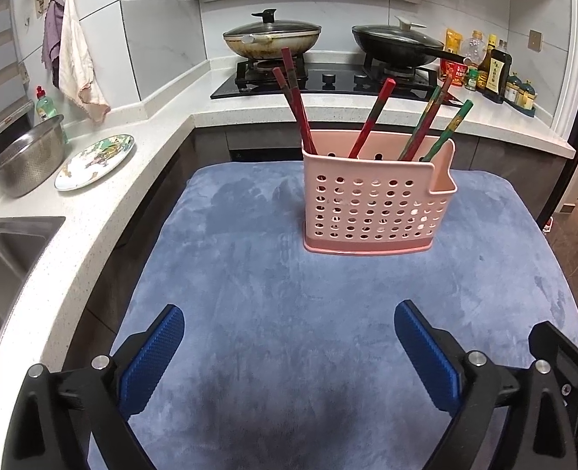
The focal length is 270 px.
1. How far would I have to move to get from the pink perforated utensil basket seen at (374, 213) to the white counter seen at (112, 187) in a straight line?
412 mm
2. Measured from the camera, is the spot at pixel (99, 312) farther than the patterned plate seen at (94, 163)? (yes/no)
no
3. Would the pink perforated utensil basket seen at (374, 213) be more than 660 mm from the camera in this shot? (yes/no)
no
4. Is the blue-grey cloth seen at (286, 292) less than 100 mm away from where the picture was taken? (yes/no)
no
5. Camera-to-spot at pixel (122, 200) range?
361 mm
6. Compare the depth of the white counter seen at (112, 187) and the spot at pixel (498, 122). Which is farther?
the spot at pixel (498, 122)
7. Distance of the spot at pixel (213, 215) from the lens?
408 mm
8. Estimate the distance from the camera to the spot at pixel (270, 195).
434 mm
